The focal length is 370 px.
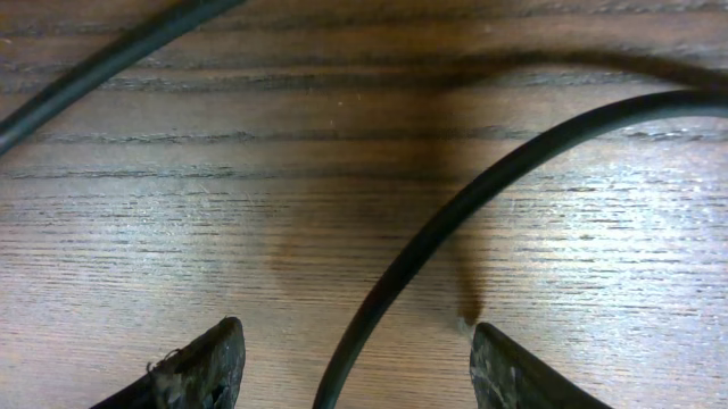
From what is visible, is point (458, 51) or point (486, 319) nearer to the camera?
point (458, 51)

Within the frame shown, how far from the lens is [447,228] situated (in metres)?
0.08

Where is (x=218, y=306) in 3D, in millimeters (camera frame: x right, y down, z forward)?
(-42, 31, 110)

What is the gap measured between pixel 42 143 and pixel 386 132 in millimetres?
81

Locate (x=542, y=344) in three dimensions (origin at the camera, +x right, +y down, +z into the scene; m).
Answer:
(0.049, 0.039, 0.100)

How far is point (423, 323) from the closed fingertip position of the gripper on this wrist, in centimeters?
1.9

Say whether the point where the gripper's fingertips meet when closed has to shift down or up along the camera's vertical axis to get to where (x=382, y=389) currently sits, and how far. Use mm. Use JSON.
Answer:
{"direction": "down", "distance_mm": 27}

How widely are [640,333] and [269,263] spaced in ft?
0.32

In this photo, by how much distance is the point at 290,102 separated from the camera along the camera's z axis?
0.236 feet

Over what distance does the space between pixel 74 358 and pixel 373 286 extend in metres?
0.13

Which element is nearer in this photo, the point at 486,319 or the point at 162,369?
the point at 162,369

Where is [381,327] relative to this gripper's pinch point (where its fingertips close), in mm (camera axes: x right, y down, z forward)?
(6, 1, 10)

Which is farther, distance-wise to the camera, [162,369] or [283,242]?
[283,242]

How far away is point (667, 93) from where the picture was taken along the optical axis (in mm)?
61

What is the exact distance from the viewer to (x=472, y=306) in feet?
0.31

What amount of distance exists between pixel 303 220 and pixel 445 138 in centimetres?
3.8

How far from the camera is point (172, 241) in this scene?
9.8cm

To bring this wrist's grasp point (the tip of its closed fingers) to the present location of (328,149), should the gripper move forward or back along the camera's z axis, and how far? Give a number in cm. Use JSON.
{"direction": "back", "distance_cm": 1.8}

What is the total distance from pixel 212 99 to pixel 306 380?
0.10 metres

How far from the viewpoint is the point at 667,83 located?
61 mm

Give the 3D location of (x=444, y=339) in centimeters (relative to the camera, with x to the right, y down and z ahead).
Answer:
(2.4, 3.9, 10.4)

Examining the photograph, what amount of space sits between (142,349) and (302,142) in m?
0.11

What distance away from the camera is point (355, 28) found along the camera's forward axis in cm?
6.3

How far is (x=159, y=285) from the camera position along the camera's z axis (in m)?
0.11

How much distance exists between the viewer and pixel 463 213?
79 millimetres
